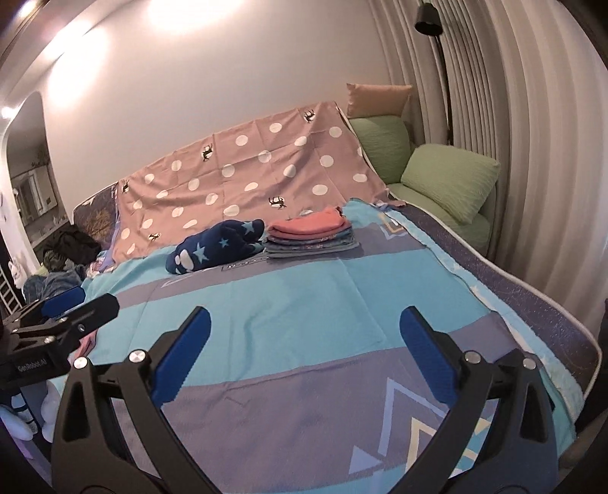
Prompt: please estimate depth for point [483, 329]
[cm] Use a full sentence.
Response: The z-distance from the camera to point [483, 329] is 29.5 centimeters.

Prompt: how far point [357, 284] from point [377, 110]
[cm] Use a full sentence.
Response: Between point [357, 284] and point [377, 110], the distance is 114.7 centimeters.

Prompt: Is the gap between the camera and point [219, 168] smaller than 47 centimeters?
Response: No.

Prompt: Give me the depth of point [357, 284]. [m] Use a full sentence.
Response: The depth of point [357, 284] is 0.427 meters.

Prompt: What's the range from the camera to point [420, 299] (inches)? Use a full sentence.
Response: In camera coordinates, point [420, 299] has a depth of 15.1 inches.

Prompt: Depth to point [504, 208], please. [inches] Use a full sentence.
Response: In this image, the depth of point [504, 208] is roughly 30.3 inches.

